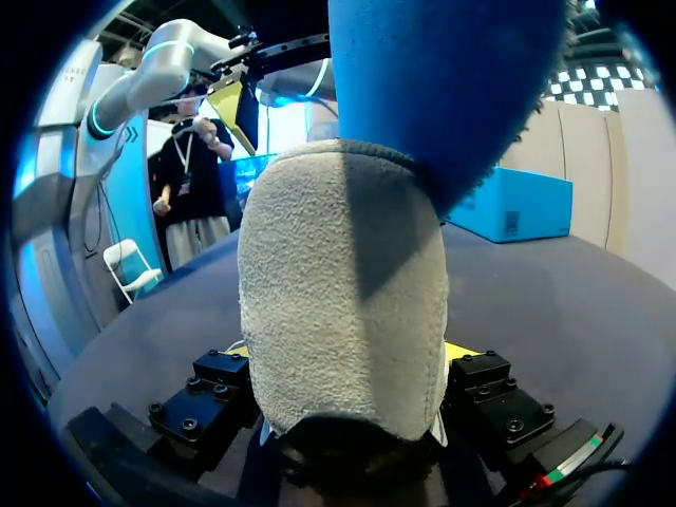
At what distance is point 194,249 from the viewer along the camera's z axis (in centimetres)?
100.2

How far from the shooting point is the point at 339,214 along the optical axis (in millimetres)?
55

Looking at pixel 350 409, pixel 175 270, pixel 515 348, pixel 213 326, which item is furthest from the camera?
pixel 175 270

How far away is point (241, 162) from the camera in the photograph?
1725 millimetres

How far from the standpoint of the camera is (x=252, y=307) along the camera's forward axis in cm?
6.0

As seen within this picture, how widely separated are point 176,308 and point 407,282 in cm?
29.6

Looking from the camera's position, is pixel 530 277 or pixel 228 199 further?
pixel 228 199

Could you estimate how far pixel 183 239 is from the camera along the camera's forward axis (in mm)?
921

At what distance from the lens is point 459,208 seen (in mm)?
470

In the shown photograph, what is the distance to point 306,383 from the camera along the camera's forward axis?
0.052m

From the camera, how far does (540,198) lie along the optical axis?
32.7 cm

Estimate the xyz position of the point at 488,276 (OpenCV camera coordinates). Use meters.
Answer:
(0.170, 0.020, 0.242)

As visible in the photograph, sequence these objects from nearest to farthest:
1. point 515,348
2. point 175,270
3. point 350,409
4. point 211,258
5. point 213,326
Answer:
point 350,409 < point 515,348 < point 213,326 < point 175,270 < point 211,258

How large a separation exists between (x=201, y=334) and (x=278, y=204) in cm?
19.4

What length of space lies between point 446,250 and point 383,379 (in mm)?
327

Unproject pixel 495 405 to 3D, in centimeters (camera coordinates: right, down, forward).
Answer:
(4.6, 4.7, 5.0)

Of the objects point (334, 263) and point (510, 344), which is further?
point (510, 344)

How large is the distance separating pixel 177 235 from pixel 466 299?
1.244 m

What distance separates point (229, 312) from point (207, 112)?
1.940 metres

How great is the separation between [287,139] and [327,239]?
76.40 inches

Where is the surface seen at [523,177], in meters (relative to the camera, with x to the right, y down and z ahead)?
(0.324, -0.156, 0.310)

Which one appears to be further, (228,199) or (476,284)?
(228,199)

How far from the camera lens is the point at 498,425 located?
39 millimetres
